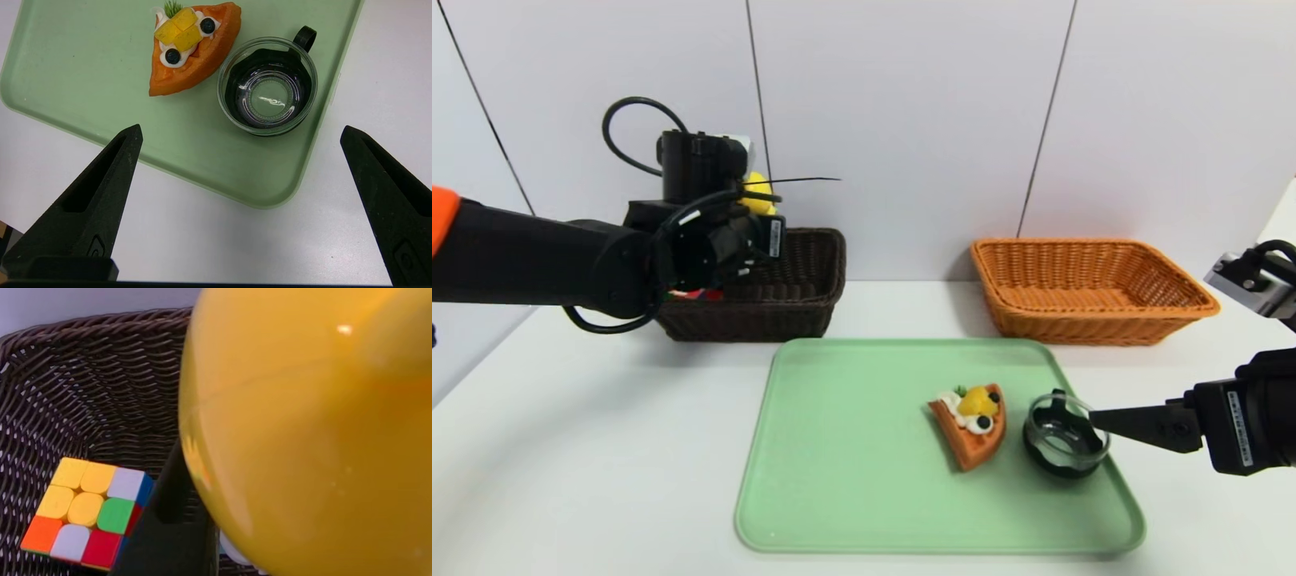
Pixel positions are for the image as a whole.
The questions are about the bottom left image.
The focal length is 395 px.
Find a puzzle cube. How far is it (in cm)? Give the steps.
Pixel: (85, 512)
Edge pixels: (65, 560), (111, 465)
Apparent size = sqrt((111 - 65)**2 + (560 - 465)**2) = 106 px
Real size ~ 5.5 cm
Depth = focal length * real size / apparent size = 395 * 5.5 / 106 = 20.5 cm
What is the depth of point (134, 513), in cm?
21.9
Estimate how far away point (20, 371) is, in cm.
25.0
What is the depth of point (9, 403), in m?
0.245
